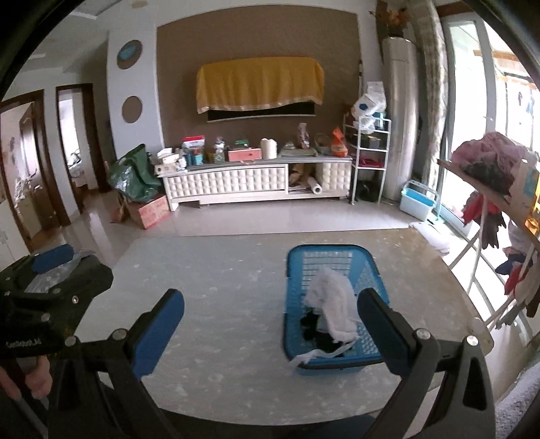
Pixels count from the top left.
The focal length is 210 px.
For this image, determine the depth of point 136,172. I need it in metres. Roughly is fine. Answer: Looks like 1.5 metres.
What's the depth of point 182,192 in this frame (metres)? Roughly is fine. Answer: I'd say 1.8 metres.
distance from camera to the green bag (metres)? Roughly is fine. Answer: Approximately 1.5 metres.
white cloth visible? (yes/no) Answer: yes
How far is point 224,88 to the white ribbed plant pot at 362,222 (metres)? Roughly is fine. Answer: I don't see any white ribbed plant pot in this image.
